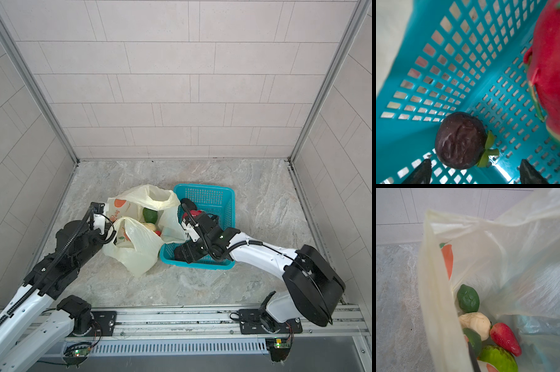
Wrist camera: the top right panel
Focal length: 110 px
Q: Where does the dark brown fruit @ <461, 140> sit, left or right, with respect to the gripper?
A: Left.
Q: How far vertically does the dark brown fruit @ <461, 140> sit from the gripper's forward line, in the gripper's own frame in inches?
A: Up: 0.2in.
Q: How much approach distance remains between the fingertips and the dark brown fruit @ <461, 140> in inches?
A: 0.7in.
